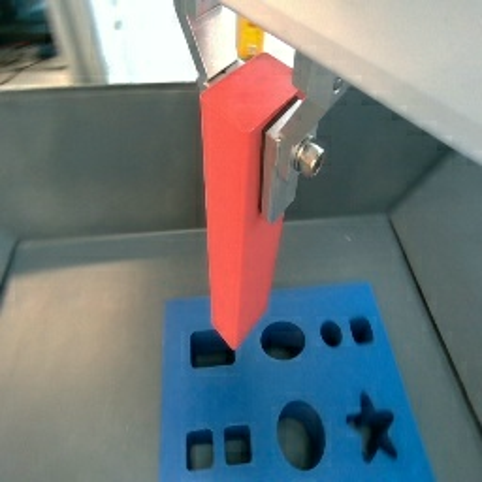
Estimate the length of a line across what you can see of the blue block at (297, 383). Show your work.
Real size ≈ 22.6 cm
Edges: (162, 383), (401, 383)
Apparent size = 401 - 162 = 239 px
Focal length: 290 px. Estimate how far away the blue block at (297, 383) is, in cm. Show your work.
Distance from the camera = focal length * real size / apparent size = 290 * 22.6 / 239 = 27.4 cm
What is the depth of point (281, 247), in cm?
40.9
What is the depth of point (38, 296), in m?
0.36
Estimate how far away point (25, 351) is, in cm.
32.5
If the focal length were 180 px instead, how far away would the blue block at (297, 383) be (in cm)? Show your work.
Distance from the camera = focal length * real size / apparent size = 180 * 22.6 / 239 = 17.0 cm
